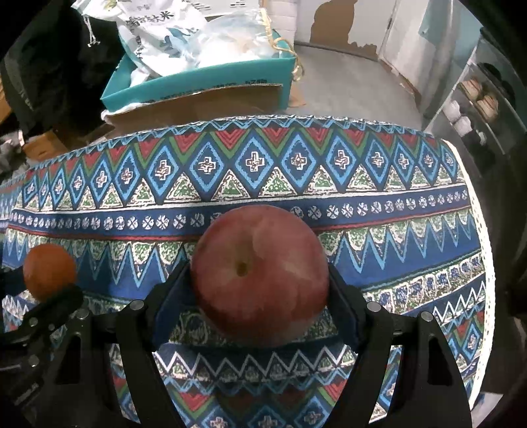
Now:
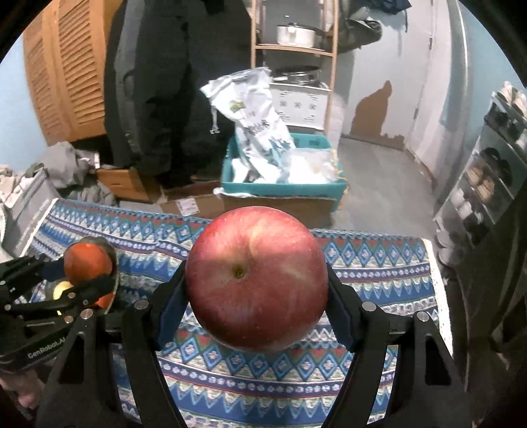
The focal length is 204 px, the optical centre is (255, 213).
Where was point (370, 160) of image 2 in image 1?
[337, 67]
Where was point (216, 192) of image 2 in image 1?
[103, 115]
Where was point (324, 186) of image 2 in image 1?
[256, 63]
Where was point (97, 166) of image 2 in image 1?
[22, 143]
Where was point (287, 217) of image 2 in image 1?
moved
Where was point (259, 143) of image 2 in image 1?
[148, 34]
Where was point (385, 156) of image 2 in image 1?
[355, 65]
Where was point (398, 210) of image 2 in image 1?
[379, 120]
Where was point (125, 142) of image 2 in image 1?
[23, 104]
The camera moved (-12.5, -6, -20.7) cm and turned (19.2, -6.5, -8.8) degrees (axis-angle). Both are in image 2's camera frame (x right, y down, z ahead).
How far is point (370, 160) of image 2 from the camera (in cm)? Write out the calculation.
In image 1: (337, 67)
Lens distortion: too large to triangulate
Depth ≈ 128.8 cm
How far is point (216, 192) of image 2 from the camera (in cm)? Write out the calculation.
In image 1: (103, 115)
Lens distortion: too large to triangulate
Depth ≈ 57.1 cm
